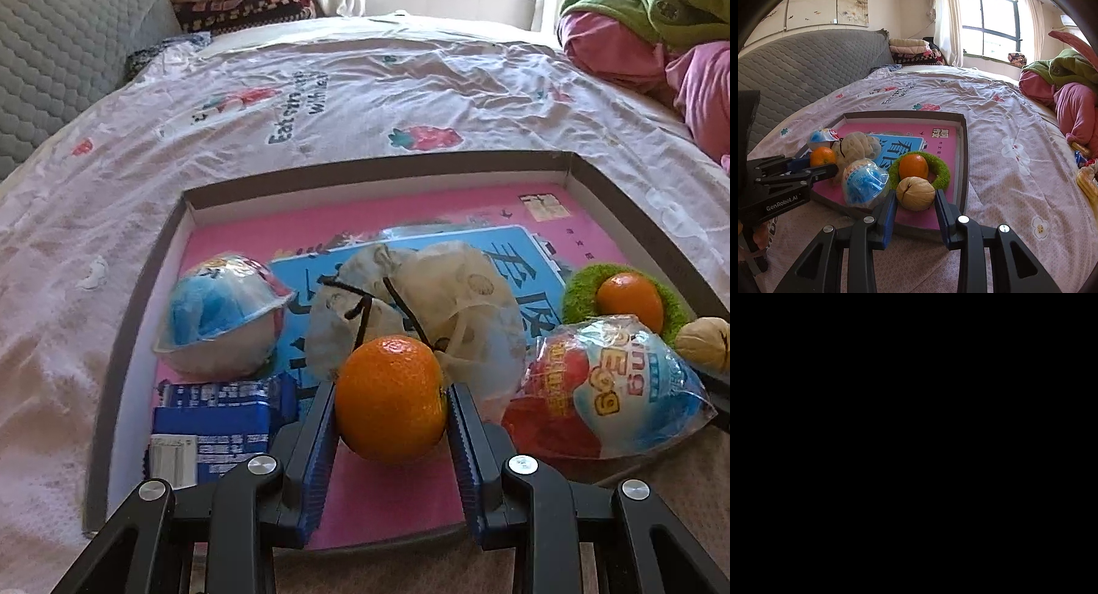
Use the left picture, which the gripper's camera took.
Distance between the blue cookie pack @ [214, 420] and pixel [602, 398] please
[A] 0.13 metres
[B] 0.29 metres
A
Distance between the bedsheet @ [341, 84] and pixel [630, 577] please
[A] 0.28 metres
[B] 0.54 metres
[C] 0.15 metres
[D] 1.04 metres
B
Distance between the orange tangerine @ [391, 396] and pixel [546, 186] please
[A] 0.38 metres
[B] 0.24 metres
B
